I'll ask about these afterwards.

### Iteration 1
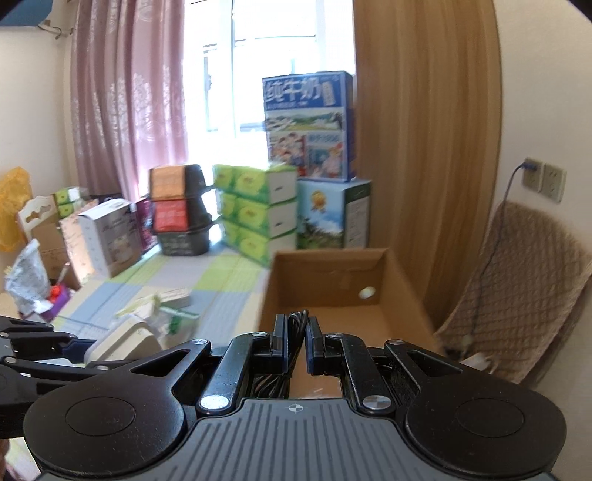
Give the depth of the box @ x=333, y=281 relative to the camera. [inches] around 20.5 inches
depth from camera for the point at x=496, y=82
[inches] around 22.2 inches
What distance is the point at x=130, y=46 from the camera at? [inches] around 43.9 inches
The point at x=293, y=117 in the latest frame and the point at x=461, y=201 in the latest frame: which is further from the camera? the point at x=461, y=201 in the latest frame
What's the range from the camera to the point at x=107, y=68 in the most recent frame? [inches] around 45.5 inches

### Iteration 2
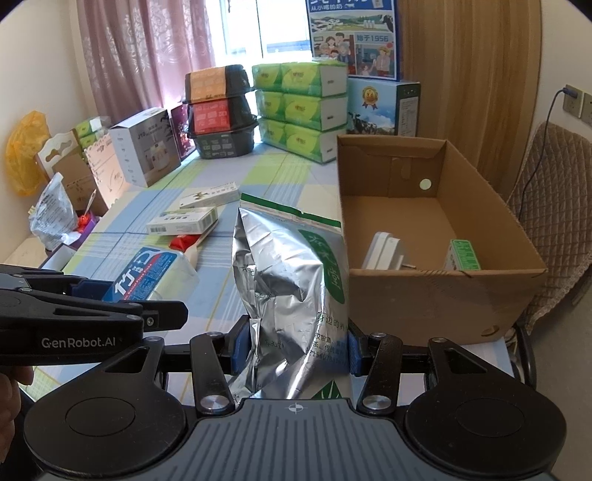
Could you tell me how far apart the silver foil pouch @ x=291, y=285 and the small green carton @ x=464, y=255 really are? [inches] around 11.2 inches
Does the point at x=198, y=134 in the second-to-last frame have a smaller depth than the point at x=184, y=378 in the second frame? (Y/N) N
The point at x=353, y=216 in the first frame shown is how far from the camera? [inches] around 25.6 inches
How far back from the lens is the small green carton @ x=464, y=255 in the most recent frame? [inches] around 12.1 inches
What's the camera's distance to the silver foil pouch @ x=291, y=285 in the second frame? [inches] around 4.9 inches
